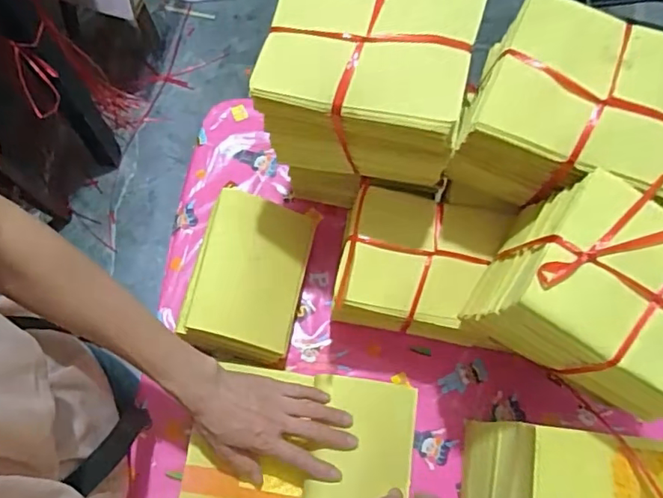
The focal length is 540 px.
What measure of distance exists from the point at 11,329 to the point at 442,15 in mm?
394

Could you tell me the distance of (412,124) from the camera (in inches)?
16.72

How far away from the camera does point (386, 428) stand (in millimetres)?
543

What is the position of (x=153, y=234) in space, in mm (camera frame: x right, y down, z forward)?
(-484, -39, 1426)

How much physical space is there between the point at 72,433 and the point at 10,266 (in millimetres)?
155

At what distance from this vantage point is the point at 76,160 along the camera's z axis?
159.9 centimetres

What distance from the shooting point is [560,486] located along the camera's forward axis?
0.448m

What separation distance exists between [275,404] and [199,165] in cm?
32.9

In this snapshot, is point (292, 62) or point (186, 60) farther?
point (186, 60)

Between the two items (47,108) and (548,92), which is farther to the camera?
(47,108)

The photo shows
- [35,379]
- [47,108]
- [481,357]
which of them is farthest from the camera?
[47,108]

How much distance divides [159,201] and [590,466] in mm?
1230

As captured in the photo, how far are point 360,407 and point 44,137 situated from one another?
1436mm

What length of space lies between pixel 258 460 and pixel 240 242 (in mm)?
229

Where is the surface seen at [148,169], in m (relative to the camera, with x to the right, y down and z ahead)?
(-0.511, -0.217, 1.480)

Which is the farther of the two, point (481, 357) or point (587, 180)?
point (481, 357)

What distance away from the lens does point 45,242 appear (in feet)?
1.239

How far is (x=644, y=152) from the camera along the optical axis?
422 millimetres

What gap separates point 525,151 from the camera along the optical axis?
1.423 feet

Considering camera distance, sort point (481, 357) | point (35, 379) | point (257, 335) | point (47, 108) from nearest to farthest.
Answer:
point (35, 379) → point (257, 335) → point (481, 357) → point (47, 108)

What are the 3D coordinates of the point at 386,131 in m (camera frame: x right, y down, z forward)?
(0.041, -0.091, 0.440)

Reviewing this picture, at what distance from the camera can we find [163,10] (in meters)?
1.613

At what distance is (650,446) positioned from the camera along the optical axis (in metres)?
0.465
